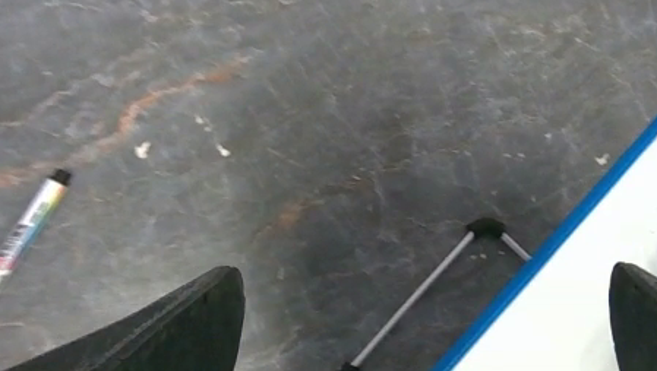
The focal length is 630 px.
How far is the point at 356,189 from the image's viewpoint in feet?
1.383

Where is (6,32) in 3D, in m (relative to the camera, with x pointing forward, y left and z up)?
(0.408, 0.187, 0.090)

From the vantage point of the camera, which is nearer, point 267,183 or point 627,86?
point 267,183

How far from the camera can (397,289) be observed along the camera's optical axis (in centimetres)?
41.7

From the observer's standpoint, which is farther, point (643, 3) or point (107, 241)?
point (643, 3)

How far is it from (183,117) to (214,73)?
0.034m

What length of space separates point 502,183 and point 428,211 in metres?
0.058

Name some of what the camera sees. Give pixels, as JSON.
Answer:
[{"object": "thin wire leg", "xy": [411, 300]}]

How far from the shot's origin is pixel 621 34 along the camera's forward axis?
45.7cm

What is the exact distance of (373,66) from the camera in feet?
1.416

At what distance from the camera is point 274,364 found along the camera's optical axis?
40.3cm

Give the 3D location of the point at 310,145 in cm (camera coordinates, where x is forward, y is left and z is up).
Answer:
(42.1, 1.0, 2.6)

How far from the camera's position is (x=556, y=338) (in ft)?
0.967

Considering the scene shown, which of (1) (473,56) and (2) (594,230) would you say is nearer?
(2) (594,230)

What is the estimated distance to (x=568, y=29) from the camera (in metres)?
0.452

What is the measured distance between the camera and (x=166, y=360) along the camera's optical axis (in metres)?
0.114

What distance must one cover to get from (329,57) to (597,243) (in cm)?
22.5
